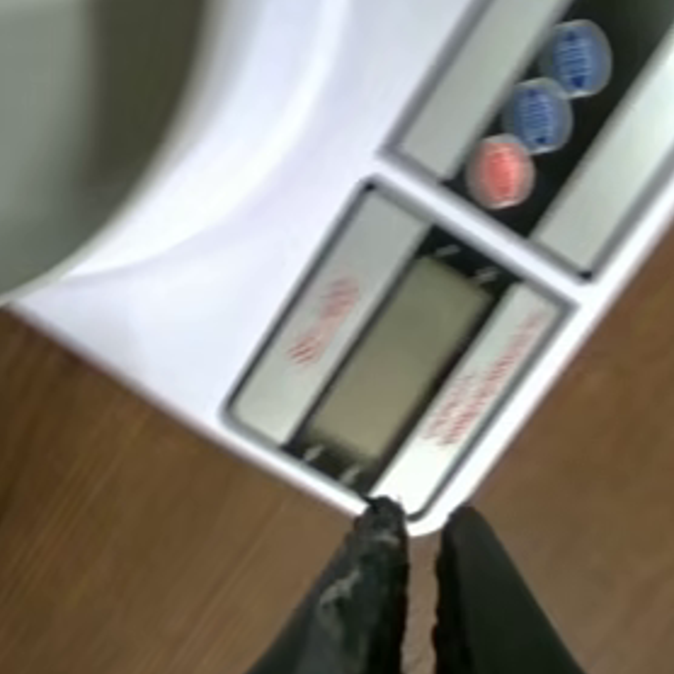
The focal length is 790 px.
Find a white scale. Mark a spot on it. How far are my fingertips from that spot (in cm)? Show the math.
Where the fingertips would meet: at (430, 549), depth ≈ 9.5 cm
White scale: at (503, 49), depth ≈ 16.8 cm
Ahead = object depth - fingertip depth = 16.8 - 9.5 = 7.3 cm
Right of the fingertips ≈ 1.5 cm
Down from the fingertips ≈ -8.1 cm
Straight-line distance = √(ahead² + right² + down²) = √(7.3² + 1.5² + (-8.1)²) = 11.0 cm
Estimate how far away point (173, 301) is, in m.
0.18
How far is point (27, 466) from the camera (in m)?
0.22
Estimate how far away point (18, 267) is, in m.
0.13
